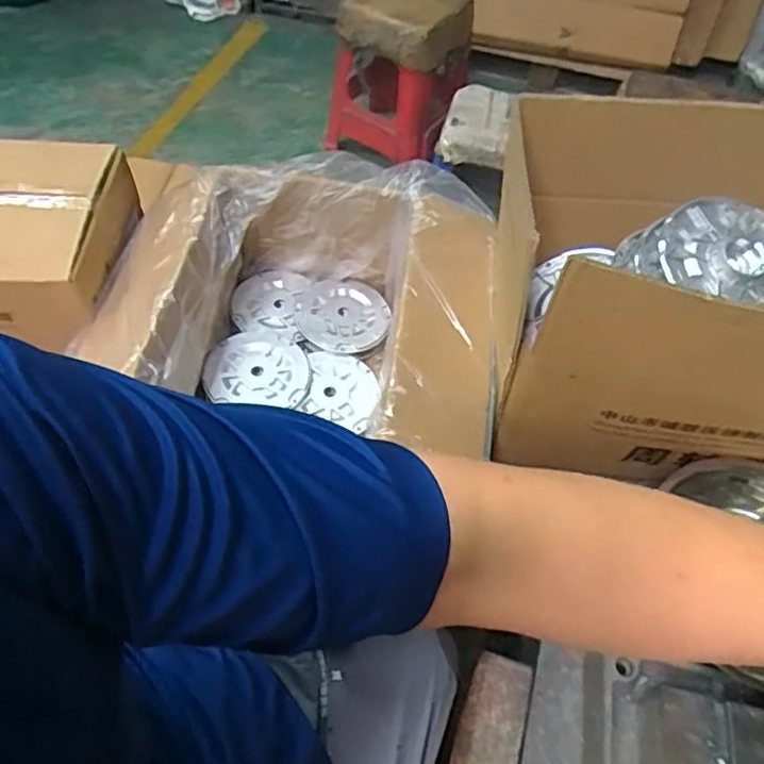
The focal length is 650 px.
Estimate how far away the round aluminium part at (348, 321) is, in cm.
96.1
